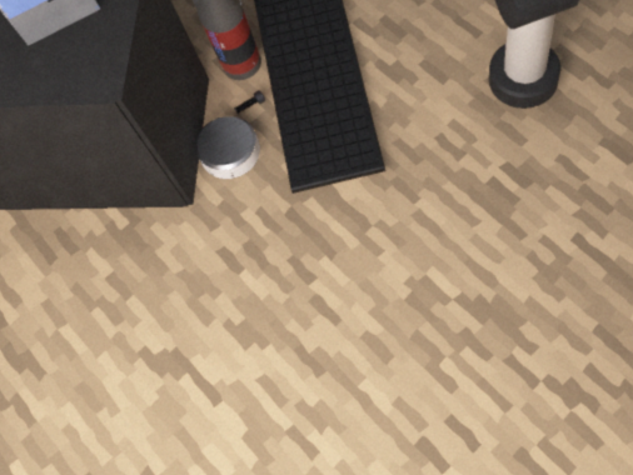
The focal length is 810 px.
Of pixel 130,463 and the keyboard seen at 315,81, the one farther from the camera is the keyboard seen at 315,81.
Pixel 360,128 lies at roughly 110.9 cm from the camera.
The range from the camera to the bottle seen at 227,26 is 108.1 cm.
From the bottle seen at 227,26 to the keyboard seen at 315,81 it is 15.0 cm.
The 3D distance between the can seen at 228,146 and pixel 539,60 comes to 42.7 cm.
